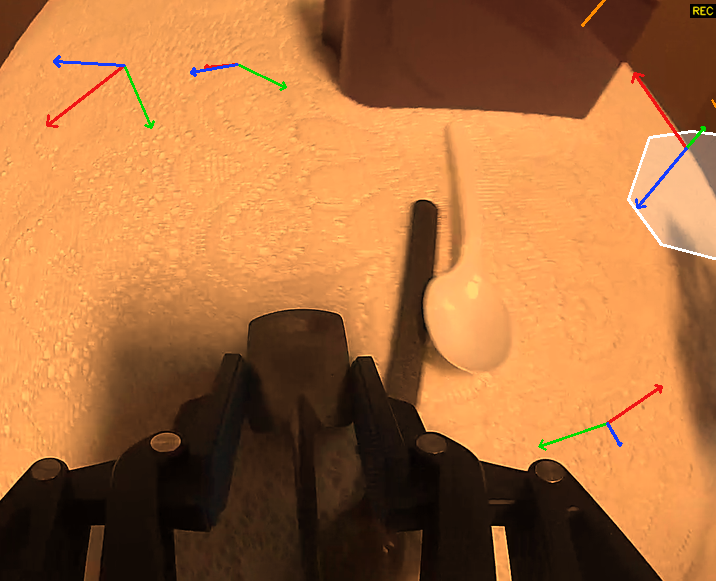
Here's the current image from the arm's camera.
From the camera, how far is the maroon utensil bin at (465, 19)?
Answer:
0.147 m
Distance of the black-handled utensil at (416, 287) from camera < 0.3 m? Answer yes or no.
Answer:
Yes
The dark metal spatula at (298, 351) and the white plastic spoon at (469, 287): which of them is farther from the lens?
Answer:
The white plastic spoon
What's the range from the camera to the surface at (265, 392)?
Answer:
0.111 m
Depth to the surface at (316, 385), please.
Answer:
0.112 m
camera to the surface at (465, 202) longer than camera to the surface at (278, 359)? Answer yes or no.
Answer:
Yes
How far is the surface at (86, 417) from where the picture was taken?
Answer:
0.110 m
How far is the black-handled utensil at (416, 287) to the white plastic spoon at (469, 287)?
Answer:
0.023 m
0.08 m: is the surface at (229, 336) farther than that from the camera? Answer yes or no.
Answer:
Yes
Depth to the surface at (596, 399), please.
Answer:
0.148 m
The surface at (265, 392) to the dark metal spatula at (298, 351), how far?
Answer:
0.016 m
